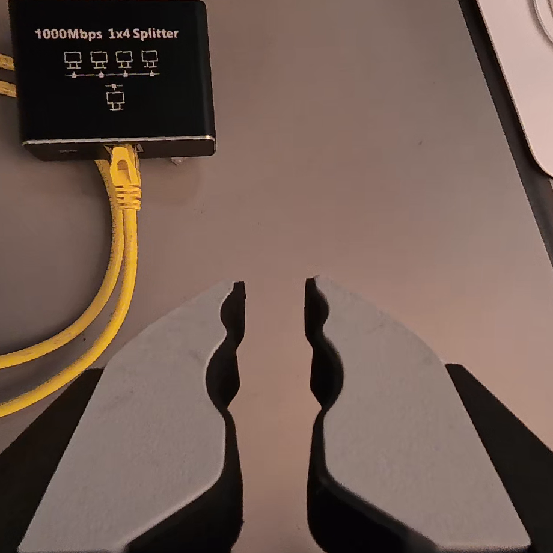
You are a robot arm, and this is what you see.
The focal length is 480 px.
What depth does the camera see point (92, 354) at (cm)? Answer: 22.3 centimeters
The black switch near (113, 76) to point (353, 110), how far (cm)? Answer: 14.3 centimeters
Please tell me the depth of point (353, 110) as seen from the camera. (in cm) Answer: 30.0 centimeters
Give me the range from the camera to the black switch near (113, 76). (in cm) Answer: 22.0 centimeters
